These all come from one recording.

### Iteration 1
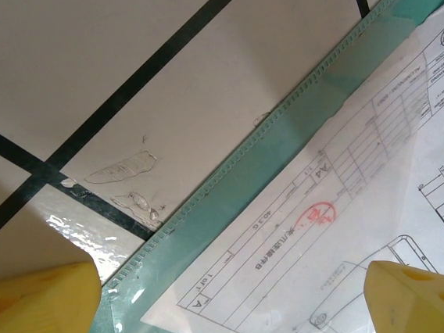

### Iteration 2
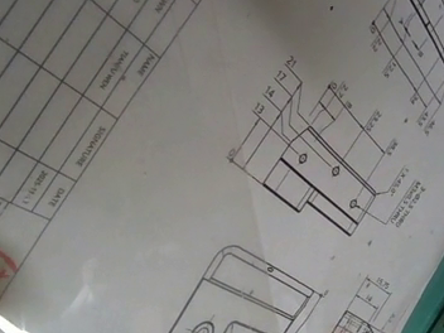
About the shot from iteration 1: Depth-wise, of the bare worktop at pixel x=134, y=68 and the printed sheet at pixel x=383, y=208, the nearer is the bare worktop.
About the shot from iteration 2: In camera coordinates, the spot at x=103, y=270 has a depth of 11.8 cm.
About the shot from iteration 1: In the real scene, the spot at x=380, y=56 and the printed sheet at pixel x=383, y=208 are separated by 8.0 cm, point to point.
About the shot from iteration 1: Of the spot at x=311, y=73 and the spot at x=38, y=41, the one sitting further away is the spot at x=311, y=73.
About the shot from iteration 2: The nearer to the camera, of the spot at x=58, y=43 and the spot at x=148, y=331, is the spot at x=58, y=43.
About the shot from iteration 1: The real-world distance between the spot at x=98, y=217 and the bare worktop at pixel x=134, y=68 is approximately 4.1 cm.
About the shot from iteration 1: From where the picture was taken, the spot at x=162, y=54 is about 7.5 cm away.
